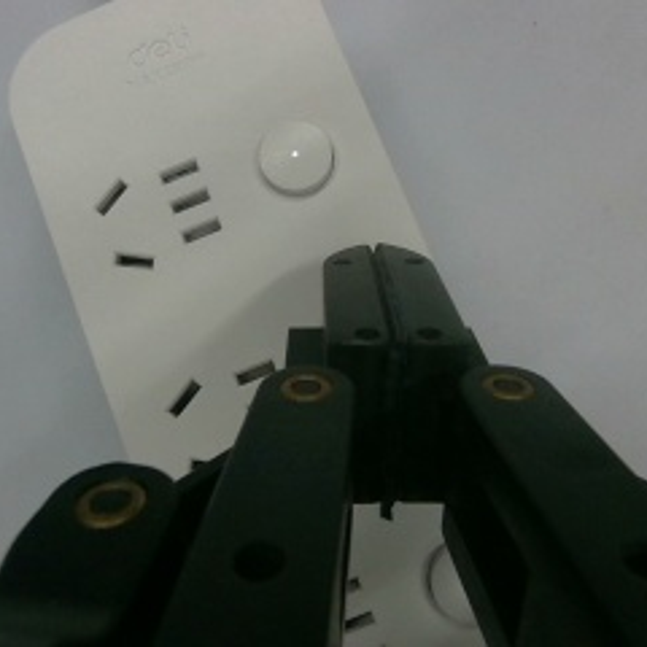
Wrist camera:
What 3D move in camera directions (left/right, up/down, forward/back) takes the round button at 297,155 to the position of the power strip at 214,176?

left: 0.017 m, down: 0.004 m, forward: 0.001 m

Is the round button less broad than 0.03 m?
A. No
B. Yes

B. Yes

